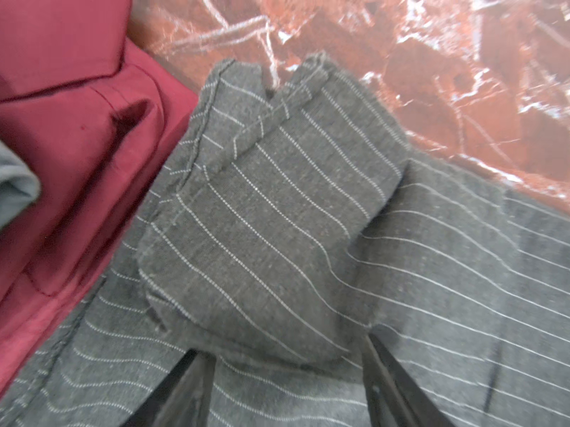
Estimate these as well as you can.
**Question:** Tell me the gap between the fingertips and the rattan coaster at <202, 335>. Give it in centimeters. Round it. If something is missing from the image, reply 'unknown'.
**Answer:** unknown

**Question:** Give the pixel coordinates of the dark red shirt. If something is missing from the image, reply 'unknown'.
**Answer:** <59, 148>

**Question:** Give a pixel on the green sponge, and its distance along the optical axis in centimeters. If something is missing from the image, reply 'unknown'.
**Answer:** unknown

